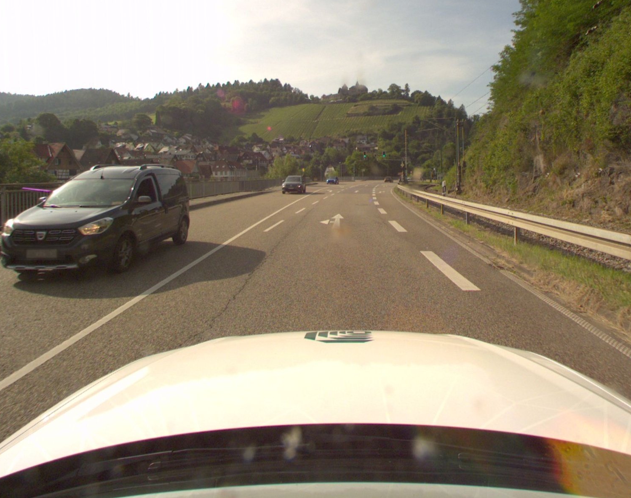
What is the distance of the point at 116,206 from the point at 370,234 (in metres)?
6.14

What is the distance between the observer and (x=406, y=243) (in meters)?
9.41

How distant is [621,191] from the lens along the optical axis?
14.7 metres

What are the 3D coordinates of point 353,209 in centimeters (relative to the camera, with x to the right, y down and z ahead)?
(184, -194, 1978)

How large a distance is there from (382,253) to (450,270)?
69.7 inches

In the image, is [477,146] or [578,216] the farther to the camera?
[477,146]

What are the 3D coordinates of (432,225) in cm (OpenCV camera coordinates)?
(376, -77, 1302)

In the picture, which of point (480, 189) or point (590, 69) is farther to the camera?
point (480, 189)

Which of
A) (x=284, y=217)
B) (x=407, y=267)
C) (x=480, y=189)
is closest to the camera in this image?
(x=407, y=267)

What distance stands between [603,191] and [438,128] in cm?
2371

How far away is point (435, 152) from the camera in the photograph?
67058 millimetres

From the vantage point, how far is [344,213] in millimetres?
17859

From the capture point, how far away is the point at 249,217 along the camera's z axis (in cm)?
1644

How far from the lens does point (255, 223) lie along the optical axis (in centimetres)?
1408

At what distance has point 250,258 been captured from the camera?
8.09 metres

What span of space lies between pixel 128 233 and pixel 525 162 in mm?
22819

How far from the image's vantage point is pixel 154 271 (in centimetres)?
714

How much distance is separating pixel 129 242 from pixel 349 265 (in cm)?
392

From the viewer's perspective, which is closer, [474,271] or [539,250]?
[474,271]

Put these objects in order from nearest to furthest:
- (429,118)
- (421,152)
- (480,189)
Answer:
1. (480,189)
2. (429,118)
3. (421,152)

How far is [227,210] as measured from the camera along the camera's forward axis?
63.4 feet

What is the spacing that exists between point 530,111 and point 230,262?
2245 cm

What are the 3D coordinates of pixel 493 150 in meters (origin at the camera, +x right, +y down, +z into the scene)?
(13.32, -7.25, 29.38)
